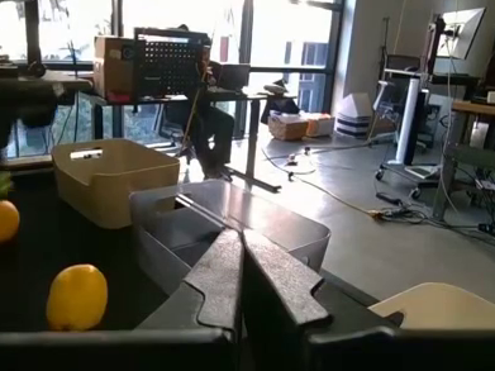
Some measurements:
To move the yellow lemon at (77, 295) toward the middle of the image, do I slide it left or right?
right

Swiping the yellow lemon away from the gripper: left or right, from the camera's view?
left

